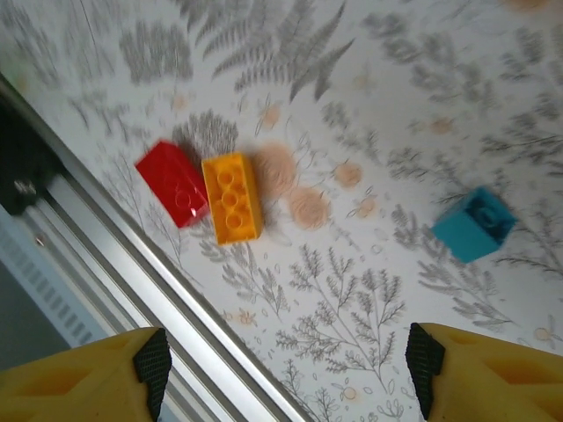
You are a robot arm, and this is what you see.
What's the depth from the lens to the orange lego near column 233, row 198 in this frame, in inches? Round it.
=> 10in.
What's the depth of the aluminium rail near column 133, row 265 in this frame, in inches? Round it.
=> 12in.
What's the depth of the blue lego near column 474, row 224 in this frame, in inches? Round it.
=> 8in.
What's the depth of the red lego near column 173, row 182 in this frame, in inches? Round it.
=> 10in.
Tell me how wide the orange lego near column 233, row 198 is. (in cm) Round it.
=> 4cm.
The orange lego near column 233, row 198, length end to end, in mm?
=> 64mm.
